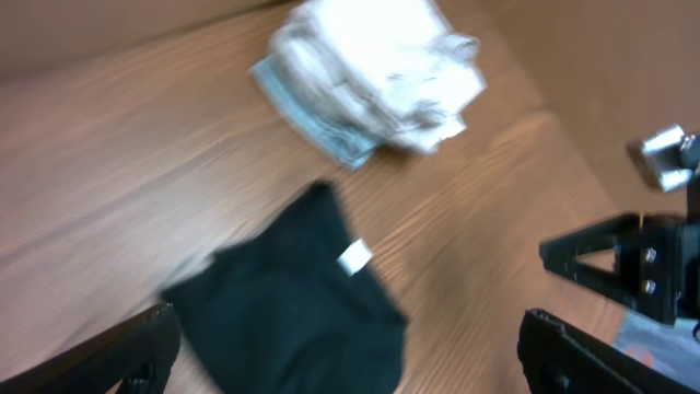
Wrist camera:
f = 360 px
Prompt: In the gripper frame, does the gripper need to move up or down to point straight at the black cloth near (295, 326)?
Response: Move down.

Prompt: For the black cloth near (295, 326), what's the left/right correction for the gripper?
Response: 5.8 centimeters to the left, approximately.

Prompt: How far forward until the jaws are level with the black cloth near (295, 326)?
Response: 20.1 centimeters from the fingertips.

